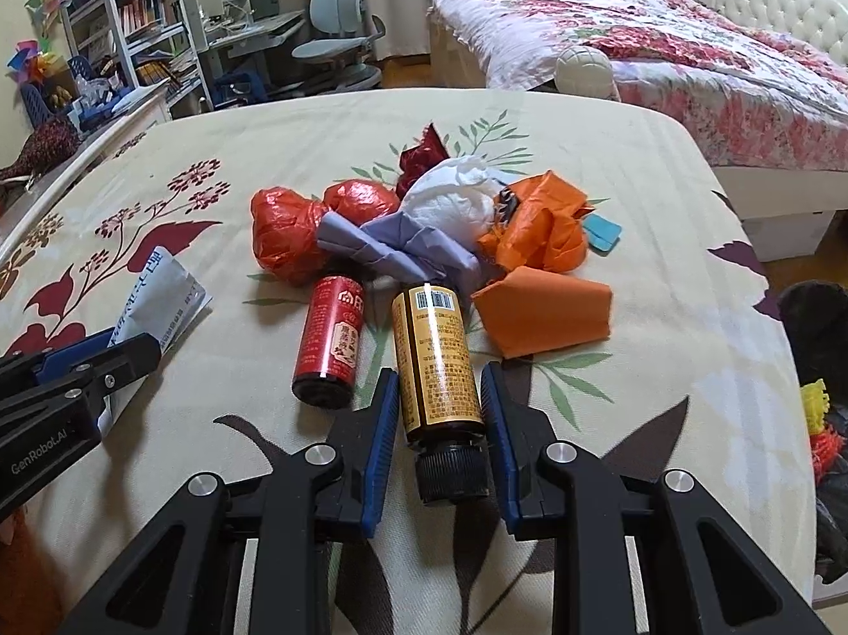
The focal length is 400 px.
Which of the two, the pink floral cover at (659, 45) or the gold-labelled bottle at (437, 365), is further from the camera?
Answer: the pink floral cover
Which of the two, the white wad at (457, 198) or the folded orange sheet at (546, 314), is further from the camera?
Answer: the white wad
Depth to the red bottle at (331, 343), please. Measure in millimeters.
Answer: 140 mm
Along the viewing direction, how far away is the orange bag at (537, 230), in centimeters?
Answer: 15.2 cm
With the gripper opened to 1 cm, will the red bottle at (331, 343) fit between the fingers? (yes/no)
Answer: no
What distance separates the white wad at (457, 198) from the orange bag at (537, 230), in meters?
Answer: 0.040 m
